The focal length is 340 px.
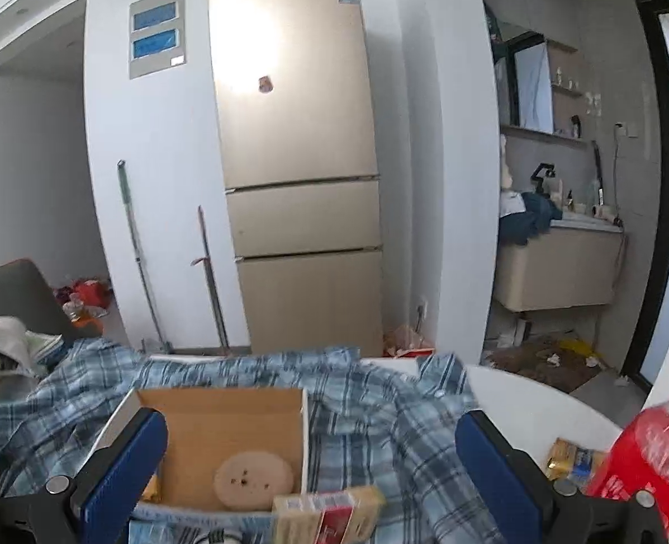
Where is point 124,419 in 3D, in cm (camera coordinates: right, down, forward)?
(-26.4, 18.0, 34.4)

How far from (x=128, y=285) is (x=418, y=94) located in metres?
1.798

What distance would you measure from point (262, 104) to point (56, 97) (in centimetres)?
301.8

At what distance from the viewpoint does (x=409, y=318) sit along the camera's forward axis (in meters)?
1.807

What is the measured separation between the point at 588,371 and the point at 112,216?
2.801 metres

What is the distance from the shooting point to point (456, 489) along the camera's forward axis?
24.6 centimetres

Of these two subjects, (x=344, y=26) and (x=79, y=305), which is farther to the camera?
(x=79, y=305)

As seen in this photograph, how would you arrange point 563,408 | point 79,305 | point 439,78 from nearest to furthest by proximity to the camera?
point 563,408, point 439,78, point 79,305

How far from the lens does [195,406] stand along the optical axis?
0.397 m

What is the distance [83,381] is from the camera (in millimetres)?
418

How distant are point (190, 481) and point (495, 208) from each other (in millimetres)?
1312

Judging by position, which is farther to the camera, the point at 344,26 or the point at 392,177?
the point at 392,177

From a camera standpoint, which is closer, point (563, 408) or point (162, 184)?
point (563, 408)

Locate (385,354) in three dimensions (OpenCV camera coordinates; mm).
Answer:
(220, 347, 1427)

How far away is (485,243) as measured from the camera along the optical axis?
1.277 m

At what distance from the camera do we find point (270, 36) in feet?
3.101

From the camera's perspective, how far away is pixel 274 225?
116.0 cm

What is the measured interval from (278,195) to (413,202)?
76.0cm

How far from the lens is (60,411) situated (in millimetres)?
350

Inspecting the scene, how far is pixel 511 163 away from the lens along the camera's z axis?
157.2cm

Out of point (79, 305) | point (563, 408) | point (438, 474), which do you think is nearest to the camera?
point (438, 474)

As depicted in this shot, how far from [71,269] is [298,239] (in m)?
2.835

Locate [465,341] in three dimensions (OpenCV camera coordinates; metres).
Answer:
(0.585, 0.294, 1.423)
